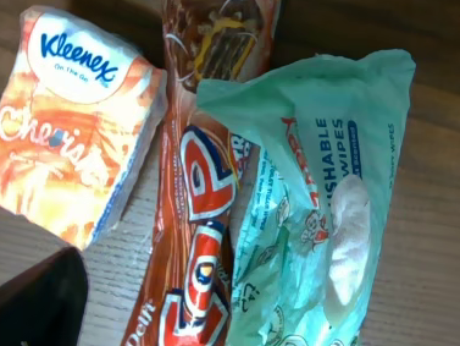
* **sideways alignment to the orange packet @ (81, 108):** left by 2.5 inches
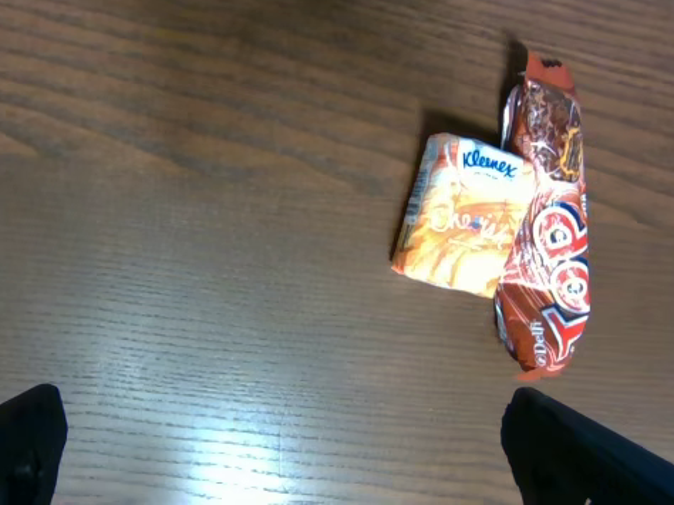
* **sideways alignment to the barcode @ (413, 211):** right by 2.7 inches
